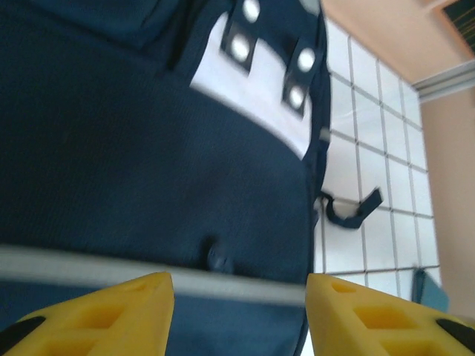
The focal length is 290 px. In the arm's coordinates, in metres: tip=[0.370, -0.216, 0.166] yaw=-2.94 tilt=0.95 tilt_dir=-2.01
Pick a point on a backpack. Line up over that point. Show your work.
Backpack: pixel (165, 124)
Where the gripper would land: (163, 276)
Gap right in the image: about -0.004 m
Gap up in the image: about 0.073 m
Image right, in the arm's axes = (cos(yaw), sin(yaw)) = (cos(-2.94), sin(-2.94)) = (-0.980, -0.200)
Image up, in the arm's axes = (-sin(yaw), cos(yaw)) = (0.200, -0.980)
Move = gap right * image right + gap up * image up = -0.004 * (-0.980, -0.200) + 0.073 * (0.200, -0.980) = (0.019, -0.071) m
Goal = tip + move = (0.370, -0.216) + (0.019, -0.071) = (0.389, -0.287) m
Distance to move = sqrt(0.019^2 + (-0.071)^2) = 0.073 m
Lined up to begin with (within 0.02 m)? 0.073 >= 0.02, so no
